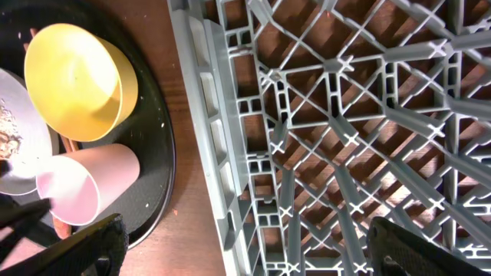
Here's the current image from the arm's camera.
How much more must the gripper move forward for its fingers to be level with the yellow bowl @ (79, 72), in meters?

0.237 meters or so.

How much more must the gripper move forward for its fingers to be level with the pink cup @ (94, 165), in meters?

0.143 meters or so.

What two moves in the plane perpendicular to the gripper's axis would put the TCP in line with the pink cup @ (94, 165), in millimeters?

The alignment correction needed for the pink cup @ (94, 165) in the gripper frame is 151 millimeters left and 58 millimeters down.

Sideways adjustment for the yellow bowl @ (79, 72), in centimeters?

Looks like 20.4 centimeters left.

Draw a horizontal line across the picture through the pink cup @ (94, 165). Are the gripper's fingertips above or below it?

The gripper's fingertips appear below the pink cup @ (94, 165) in the picture.

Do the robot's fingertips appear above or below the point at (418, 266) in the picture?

In the picture, the robot's fingertips are above the point at (418, 266).

